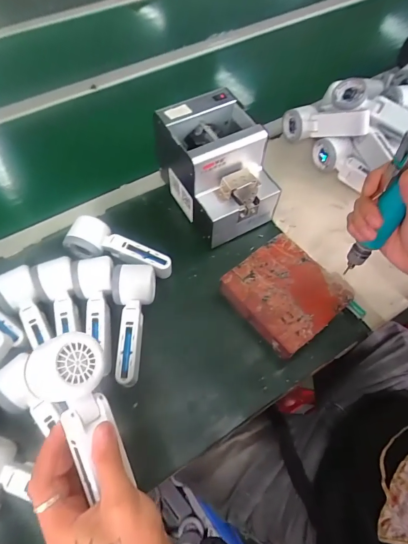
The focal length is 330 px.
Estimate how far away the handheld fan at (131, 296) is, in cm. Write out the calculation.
Edges: (132, 264), (132, 386)
Actual size ≈ 16.8 cm
Size in pixels = 386 - 264 = 122 px
Distance from the camera = focal length · actual size / size in pixels = 330 · 16.8 / 122 = 45.4 cm
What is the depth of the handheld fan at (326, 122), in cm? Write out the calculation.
Edges: (282, 125), (369, 118)
Actual size ≈ 16.1 cm
Size in pixels = √((369 - 282)² + (125 - 118)²) = 87 px
Distance from the camera = focal length · actual size / size in pixels = 330 · 16.1 / 87 = 61.1 cm
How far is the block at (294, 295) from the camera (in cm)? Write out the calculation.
Edges: (251, 254), (322, 329)
Actual size ≈ 15.2 cm
Size in pixels = √((322 - 251)² + (329 - 254)²) = 103 px
Distance from the camera = focal length · actual size / size in pixels = 330 · 15.2 / 103 = 48.7 cm
